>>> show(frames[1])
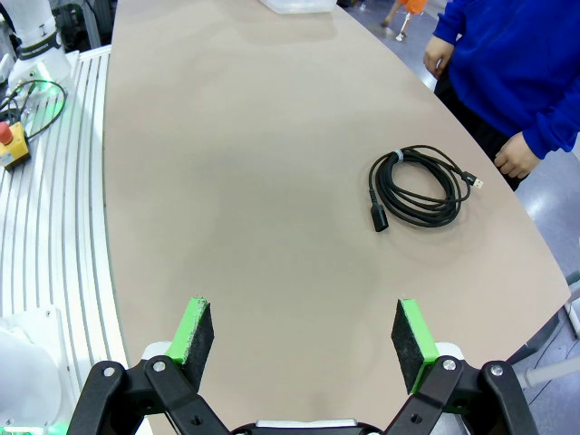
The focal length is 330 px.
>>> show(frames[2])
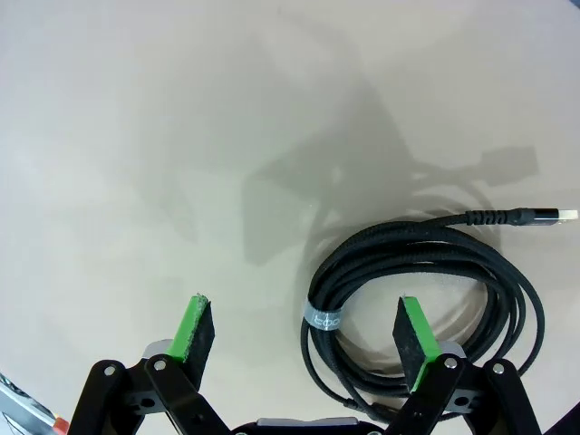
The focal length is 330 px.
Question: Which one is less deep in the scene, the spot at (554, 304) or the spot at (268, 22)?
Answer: the spot at (268, 22)

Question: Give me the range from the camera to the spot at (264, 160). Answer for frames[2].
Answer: 14.9 cm

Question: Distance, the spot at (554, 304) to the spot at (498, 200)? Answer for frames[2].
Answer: 9.5 cm

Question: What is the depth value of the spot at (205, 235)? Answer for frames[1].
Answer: 36.0 cm

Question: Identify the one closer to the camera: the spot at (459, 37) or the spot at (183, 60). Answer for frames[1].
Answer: the spot at (183, 60)

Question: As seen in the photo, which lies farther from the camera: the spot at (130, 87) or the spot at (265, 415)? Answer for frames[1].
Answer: the spot at (130, 87)

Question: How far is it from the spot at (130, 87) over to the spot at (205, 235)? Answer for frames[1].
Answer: 33.1 cm

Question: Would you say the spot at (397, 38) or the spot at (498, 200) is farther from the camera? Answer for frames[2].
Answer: the spot at (498, 200)

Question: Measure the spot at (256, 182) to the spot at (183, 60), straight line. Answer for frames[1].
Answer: 32.7 cm

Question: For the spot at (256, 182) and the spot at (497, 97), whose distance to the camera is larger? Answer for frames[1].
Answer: the spot at (497, 97)

